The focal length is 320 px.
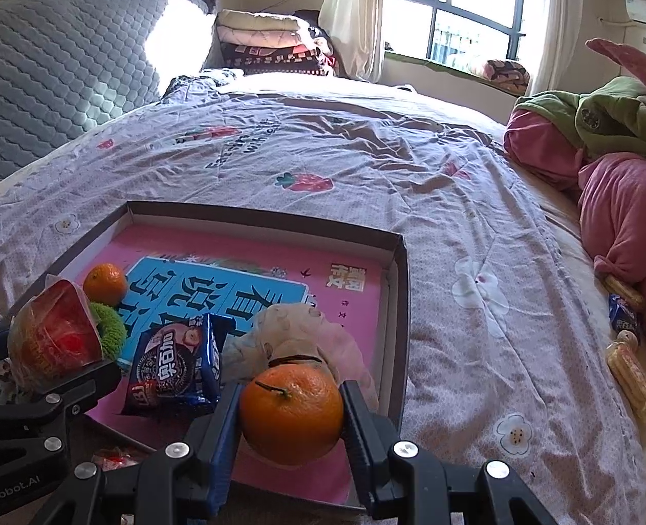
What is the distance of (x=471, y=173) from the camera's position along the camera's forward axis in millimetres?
509

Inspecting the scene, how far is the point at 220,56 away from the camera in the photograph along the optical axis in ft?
4.842

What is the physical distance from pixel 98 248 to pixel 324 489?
30.9cm

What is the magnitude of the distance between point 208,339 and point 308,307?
0.056 m

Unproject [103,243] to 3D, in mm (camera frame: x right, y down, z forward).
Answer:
(-232, -29, 277)

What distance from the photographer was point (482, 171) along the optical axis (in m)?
0.530

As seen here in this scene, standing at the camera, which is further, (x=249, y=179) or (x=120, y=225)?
(x=249, y=179)

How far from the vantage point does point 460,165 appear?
52.7 cm

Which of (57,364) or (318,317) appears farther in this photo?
(318,317)

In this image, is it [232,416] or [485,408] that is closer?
[232,416]

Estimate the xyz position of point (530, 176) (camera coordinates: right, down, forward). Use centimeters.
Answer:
(51.4, -23.1, 63.8)

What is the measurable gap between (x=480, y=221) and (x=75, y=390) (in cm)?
44.7

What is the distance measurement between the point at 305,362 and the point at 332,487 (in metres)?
0.068

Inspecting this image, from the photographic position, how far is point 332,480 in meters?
0.130

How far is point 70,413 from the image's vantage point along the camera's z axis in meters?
0.090

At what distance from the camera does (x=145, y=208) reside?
0.309 meters

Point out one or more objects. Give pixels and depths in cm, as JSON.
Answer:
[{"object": "mandarin", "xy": [291, 415], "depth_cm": 8.8}]

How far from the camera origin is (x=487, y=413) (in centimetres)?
17.6
